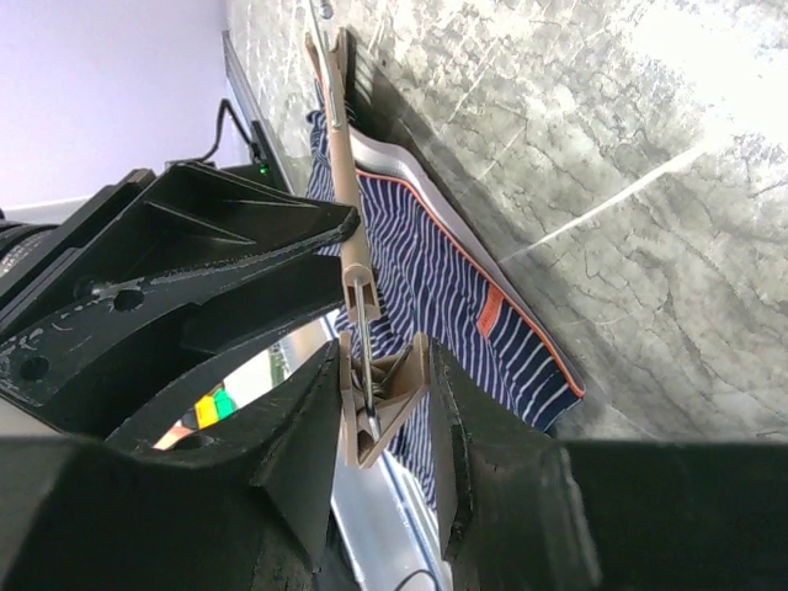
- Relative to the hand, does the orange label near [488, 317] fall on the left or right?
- Relative to the gripper, the orange label near [488, 317] is on the right.
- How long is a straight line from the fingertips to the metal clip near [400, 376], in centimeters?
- Right now, the metal clip near [400, 376] is 1.2 centimeters from the gripper tips.
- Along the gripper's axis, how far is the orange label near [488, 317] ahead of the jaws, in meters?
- Moving straight along its axis, the tool tip reaches the level of the orange label near [488, 317] after 0.057 meters.
